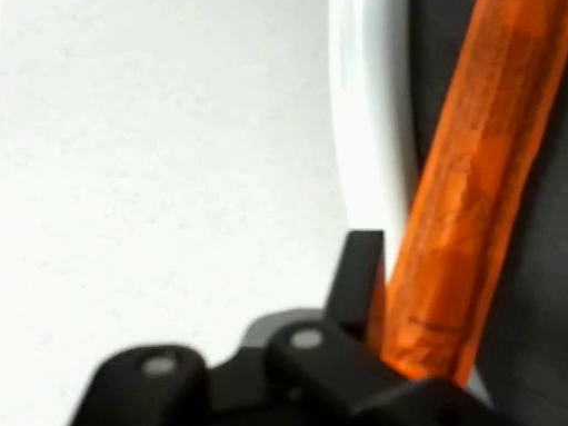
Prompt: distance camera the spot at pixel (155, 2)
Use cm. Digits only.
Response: 21.9

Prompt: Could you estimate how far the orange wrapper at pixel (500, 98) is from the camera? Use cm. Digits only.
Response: 18.1

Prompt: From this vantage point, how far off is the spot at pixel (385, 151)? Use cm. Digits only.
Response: 18.9

